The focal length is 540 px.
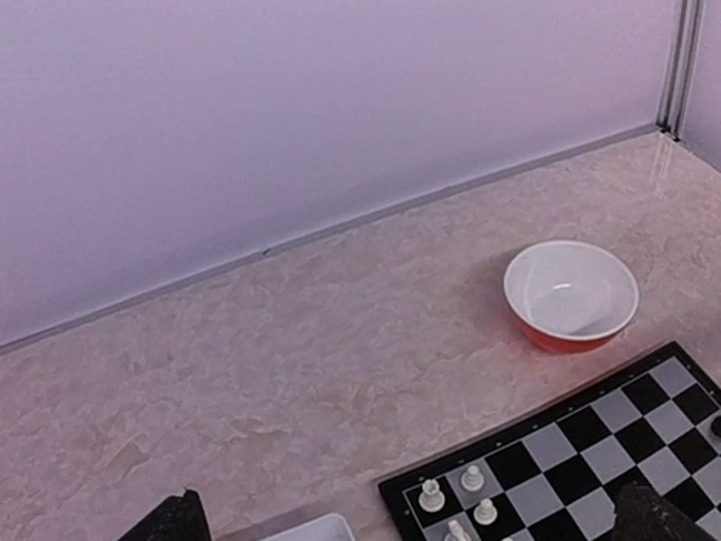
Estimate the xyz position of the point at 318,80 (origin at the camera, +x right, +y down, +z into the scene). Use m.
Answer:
(-0.044, -0.193, 0.530)

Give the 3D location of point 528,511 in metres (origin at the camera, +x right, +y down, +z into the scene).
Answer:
(0.113, 0.166, 0.336)

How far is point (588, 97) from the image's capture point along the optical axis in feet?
2.205

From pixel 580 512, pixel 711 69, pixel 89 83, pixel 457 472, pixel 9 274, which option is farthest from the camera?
pixel 711 69

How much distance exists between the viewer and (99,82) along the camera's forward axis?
447mm

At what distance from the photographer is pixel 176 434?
439mm

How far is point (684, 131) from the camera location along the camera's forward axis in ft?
2.444

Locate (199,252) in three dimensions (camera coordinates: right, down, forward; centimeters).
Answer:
(-18.4, -2.0, 60.2)

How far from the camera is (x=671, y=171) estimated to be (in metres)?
0.629

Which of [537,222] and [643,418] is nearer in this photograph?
[643,418]

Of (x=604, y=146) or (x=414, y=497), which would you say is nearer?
(x=414, y=497)

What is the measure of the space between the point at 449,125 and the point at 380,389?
0.334 m

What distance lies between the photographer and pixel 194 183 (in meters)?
0.549

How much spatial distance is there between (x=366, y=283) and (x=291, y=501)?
0.778 feet

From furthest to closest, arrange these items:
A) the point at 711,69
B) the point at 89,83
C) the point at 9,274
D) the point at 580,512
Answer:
the point at 711,69 > the point at 9,274 > the point at 89,83 > the point at 580,512

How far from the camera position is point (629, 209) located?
0.581m

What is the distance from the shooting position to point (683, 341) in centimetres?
43.4

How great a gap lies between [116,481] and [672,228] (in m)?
0.624

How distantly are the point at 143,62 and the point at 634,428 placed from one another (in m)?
0.523

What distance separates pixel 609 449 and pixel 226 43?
0.480 meters

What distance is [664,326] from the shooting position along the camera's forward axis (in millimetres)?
451

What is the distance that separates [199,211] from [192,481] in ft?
0.952

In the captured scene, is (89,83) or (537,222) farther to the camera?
(537,222)
